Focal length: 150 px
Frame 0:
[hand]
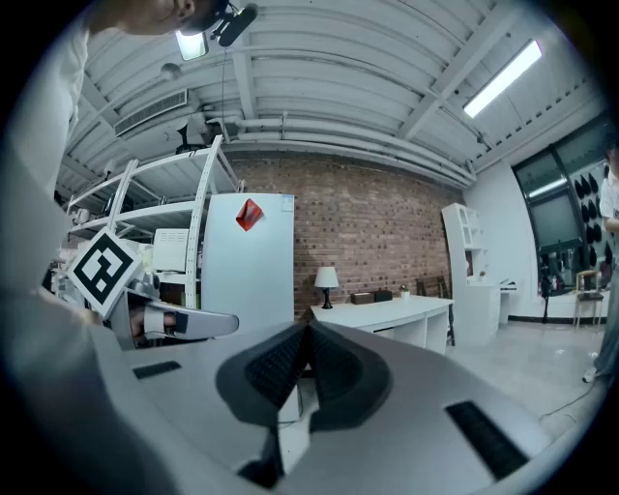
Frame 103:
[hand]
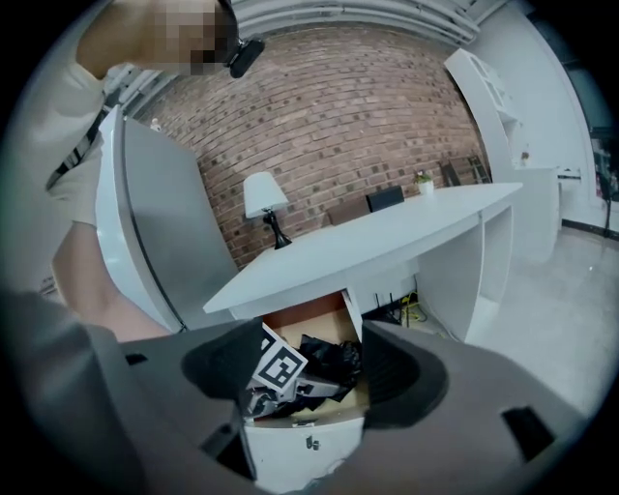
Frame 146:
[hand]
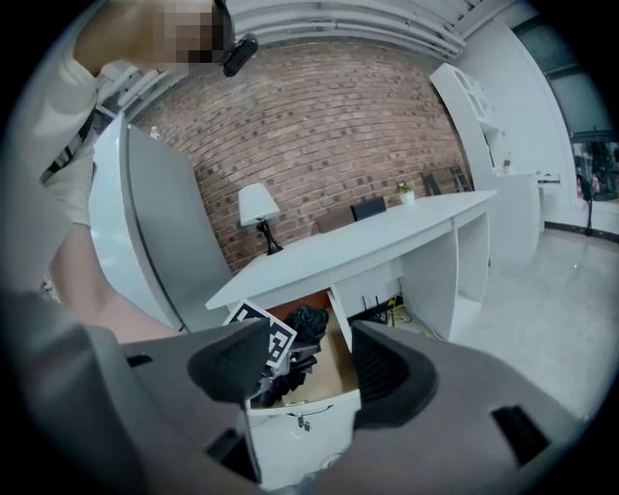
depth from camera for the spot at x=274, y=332 0.6 feet.
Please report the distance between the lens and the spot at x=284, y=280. 1.1 feet.
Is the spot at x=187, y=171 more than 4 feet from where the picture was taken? No.
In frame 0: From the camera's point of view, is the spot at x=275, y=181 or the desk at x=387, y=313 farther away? The spot at x=275, y=181.
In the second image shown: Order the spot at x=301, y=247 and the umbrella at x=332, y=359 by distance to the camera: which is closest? The umbrella at x=332, y=359.
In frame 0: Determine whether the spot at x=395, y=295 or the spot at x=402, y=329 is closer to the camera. The spot at x=402, y=329.
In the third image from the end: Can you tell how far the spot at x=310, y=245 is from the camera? 4.7 feet.
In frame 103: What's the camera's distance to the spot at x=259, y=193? 1.9 feet.
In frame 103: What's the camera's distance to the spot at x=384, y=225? 1.4 feet.
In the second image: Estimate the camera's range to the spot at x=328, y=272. 0.9 feet.
